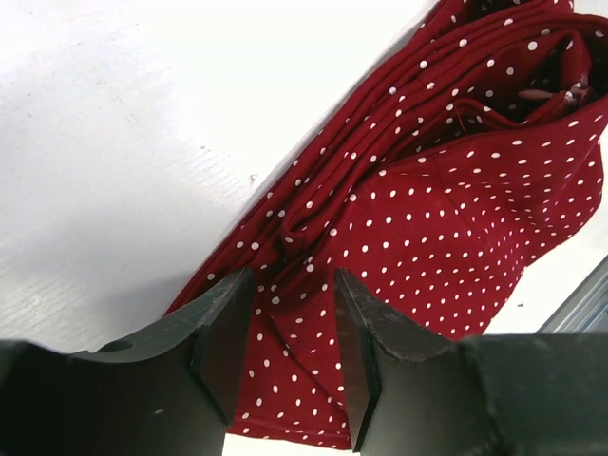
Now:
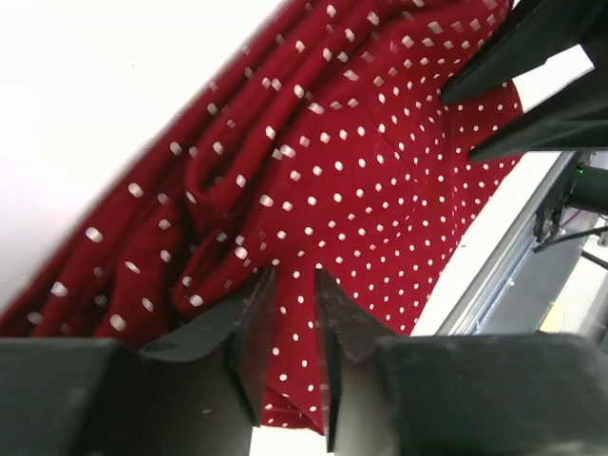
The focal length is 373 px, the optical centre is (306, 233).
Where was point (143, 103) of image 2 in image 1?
[250, 187]
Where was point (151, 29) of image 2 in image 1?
[261, 140]
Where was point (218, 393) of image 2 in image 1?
on the gripper
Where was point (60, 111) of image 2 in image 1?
[199, 196]
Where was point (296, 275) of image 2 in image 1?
hidden
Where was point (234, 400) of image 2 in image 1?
on the gripper
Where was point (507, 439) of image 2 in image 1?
on the gripper
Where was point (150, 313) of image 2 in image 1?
hidden
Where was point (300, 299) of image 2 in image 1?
hidden
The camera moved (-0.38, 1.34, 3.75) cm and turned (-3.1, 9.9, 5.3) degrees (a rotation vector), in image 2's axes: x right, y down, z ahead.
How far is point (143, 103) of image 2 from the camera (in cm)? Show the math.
In image 1: (250, 187)
Lens distortion: small
Without the rotation = (250, 187) rotated by (3.1, -9.9, -5.3) degrees = (176, 173)
Shift in y = 173 - 103 = 70 px
Pixels from centre = 173 - 233 = -60 px
Depth = (focal length · move down - pixels from centre · move ahead) / shift = (373 · 1.34 - (-60) · 3.75) / 70 = (499.82 - (-225)) / 70 = 724.82 / 70 = 10.4 cm
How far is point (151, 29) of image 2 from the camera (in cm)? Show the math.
In image 1: (261, 140)
Lens distortion: small
Without the rotation = (261, 140) rotated by (3.1, -9.9, -5.3) degrees = (182, 122)
Shift in y = 122 - 29 = 93 px
Pixels from centre = 122 - 233 = -111 px
Depth = (focal length · move down - pixels from centre · move ahead) / shift = (373 · 1.34 - (-111) · 3.75) / 93 = (499.82 - (-416.25)) / 93 = 916.07 / 93 = 9.9 cm
